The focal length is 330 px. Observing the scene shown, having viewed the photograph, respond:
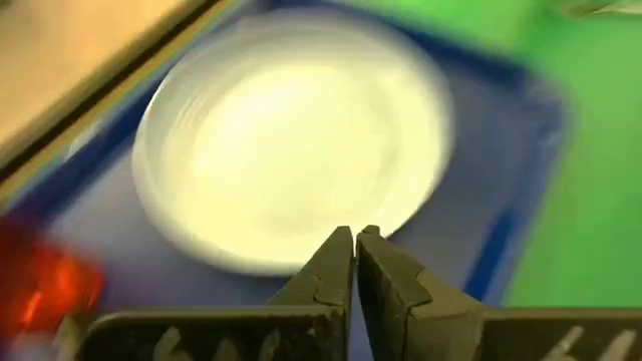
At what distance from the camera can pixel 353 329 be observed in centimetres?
23.0

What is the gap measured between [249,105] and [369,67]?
12.0 centimetres

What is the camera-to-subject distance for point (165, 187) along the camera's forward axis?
246 mm

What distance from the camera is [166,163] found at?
257 millimetres

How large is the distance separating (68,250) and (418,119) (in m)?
0.309

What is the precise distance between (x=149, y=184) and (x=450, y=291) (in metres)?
0.237

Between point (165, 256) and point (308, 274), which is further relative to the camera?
point (165, 256)

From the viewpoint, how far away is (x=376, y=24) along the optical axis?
353mm

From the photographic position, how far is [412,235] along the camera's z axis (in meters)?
0.256

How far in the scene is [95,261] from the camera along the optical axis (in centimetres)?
25.7

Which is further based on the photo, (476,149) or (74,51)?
(74,51)

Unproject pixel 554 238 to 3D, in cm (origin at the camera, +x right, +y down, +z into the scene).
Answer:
(18.0, 4.3, 25.1)

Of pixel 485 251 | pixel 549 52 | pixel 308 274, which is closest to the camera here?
pixel 308 274

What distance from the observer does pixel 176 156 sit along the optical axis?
0.265m

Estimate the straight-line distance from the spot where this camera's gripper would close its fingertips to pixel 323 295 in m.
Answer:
0.049

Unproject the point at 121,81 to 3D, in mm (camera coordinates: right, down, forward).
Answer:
(-210, -106, 335)

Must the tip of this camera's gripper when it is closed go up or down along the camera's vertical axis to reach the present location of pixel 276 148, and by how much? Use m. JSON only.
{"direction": "up", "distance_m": 0.050}

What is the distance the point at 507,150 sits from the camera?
0.281 metres

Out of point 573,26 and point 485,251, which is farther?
point 573,26

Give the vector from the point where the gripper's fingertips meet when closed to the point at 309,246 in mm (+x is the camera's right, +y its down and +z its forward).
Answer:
(-21, 27, 127)

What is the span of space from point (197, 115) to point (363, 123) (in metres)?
0.149

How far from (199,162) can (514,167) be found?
26.7cm

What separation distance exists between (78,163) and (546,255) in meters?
0.393

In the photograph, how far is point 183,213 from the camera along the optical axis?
0.778 feet

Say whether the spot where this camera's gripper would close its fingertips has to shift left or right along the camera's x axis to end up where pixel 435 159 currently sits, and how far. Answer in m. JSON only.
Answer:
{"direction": "right", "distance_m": 0.077}

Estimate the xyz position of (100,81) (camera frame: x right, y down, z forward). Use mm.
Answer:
(-227, -103, 327)

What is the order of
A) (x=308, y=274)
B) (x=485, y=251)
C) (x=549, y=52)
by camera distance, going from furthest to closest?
(x=549, y=52)
(x=485, y=251)
(x=308, y=274)
